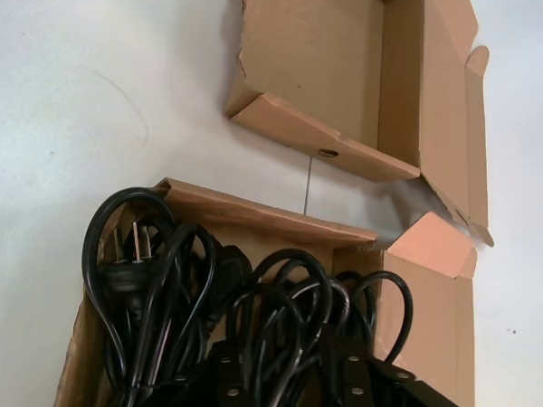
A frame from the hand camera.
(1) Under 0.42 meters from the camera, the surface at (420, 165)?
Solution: yes
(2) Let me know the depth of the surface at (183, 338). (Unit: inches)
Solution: approximately 7.6 inches
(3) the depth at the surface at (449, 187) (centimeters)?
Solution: approximately 39.8 centimeters
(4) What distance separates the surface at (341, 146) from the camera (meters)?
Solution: approximately 0.279 meters
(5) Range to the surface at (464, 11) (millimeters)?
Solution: approximately 446 millimeters
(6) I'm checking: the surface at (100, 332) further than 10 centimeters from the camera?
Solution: yes
